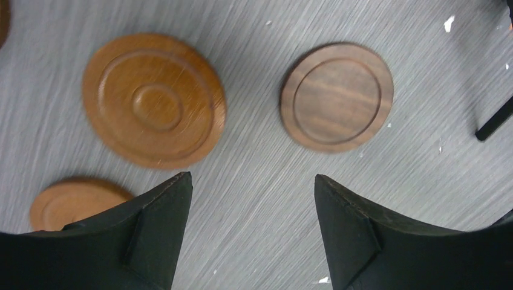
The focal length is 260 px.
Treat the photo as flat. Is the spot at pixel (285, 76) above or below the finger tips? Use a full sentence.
The spot at pixel (285, 76) appears above the finger tips in the photo.
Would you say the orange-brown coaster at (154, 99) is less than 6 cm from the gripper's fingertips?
No
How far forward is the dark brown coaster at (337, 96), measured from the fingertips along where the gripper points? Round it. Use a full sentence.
The approach depth from the fingertips to the dark brown coaster at (337, 96) is about 8 cm.
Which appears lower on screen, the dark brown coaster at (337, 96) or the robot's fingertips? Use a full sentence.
In the picture, the robot's fingertips appear lower than the dark brown coaster at (337, 96).
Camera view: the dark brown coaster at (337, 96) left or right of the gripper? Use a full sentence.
The dark brown coaster at (337, 96) is positioned to the gripper's right.
